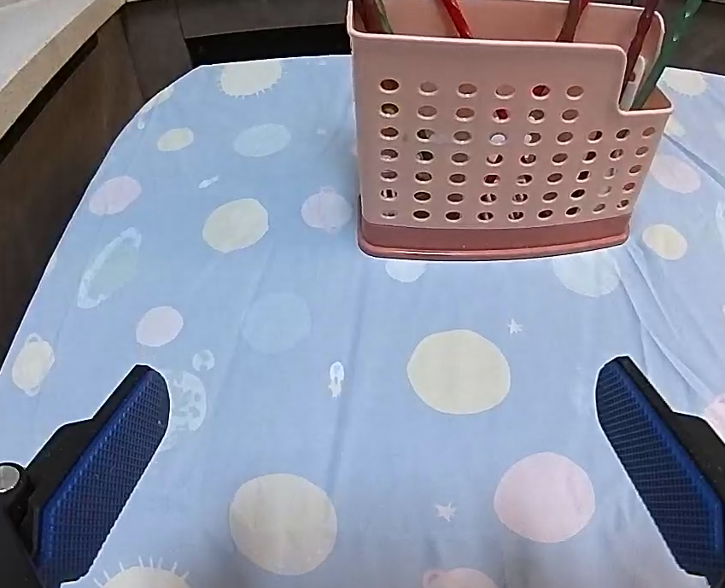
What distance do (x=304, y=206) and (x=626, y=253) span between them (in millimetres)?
222

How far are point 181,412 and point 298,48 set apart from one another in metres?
0.64

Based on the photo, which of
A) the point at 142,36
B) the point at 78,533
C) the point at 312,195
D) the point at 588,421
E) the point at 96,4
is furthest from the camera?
the point at 142,36

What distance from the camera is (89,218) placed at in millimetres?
362

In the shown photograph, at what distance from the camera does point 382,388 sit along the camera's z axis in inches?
10.71

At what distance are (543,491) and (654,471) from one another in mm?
159

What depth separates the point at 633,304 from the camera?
29.3 centimetres

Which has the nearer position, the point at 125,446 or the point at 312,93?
the point at 125,446

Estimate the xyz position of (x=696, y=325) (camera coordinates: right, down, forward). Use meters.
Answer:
(0.204, 0.027, 0.278)

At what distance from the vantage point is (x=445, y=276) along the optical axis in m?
0.32

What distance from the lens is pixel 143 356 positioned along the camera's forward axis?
286 millimetres

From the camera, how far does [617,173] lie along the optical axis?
28.1cm

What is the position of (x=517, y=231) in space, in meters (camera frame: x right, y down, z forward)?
(0.095, -0.037, 0.310)

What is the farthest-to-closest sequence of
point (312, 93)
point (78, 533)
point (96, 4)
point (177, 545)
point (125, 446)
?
1. point (96, 4)
2. point (312, 93)
3. point (177, 545)
4. point (125, 446)
5. point (78, 533)

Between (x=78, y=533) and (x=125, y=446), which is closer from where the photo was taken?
(x=78, y=533)

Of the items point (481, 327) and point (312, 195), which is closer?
point (481, 327)

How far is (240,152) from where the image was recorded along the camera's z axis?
0.40 m

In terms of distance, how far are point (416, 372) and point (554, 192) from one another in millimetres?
130

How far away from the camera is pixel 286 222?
35.0 centimetres

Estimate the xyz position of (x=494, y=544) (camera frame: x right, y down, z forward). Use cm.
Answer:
(5.8, 11.7, 21.7)

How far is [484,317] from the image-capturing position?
0.971 ft

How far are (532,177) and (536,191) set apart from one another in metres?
0.01

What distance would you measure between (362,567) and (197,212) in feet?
0.86
